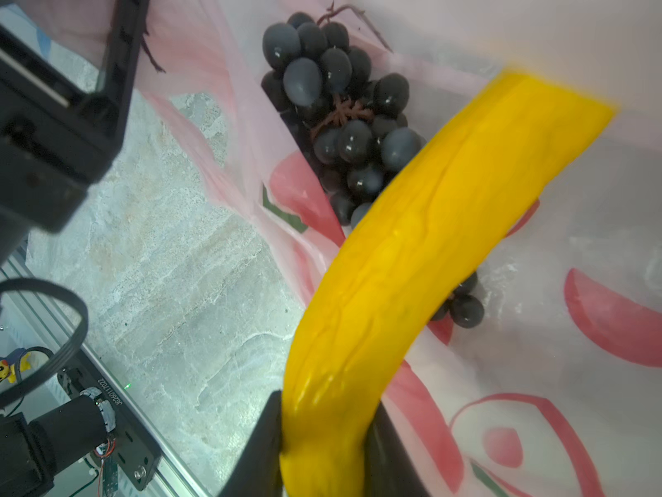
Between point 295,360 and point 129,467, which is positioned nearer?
point 295,360

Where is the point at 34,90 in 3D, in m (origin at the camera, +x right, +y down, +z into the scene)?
(-0.086, -0.043, 0.078)

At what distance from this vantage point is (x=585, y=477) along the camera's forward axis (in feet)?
0.527

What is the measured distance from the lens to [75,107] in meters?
0.088

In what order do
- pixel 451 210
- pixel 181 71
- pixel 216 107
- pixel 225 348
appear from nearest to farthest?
pixel 451 210 < pixel 181 71 < pixel 216 107 < pixel 225 348

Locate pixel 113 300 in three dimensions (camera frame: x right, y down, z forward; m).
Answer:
(-0.259, 0.058, 0.324)

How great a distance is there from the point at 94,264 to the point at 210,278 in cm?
19.1

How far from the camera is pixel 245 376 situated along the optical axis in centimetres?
25.5

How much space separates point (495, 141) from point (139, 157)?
32.0cm

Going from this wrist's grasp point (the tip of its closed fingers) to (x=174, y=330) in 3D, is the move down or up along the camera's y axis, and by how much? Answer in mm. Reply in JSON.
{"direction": "down", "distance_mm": 30}

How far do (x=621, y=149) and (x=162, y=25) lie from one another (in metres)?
0.215

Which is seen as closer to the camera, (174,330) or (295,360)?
(295,360)

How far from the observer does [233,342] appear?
0.838ft

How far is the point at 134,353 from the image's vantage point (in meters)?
0.319

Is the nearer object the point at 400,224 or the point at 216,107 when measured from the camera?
the point at 400,224

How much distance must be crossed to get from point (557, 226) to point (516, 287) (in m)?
0.037

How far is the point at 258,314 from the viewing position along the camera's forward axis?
240 millimetres

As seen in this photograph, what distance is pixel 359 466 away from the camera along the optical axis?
2.61 inches

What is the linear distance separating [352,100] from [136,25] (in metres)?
0.100

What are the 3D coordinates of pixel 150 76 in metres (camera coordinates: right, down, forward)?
(-0.076, -0.068, 0.116)

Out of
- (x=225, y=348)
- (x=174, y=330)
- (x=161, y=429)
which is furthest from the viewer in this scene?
(x=161, y=429)

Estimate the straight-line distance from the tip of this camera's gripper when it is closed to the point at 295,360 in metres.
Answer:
0.036

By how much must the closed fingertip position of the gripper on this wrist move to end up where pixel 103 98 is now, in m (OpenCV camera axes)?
(-0.076, -0.100, 0.001)

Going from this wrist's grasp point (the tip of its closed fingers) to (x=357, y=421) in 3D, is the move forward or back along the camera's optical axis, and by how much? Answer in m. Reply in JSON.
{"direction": "back", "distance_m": 0.028}

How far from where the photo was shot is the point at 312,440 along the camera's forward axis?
0.064m

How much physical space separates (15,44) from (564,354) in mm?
261

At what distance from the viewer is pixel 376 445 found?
0.210 feet
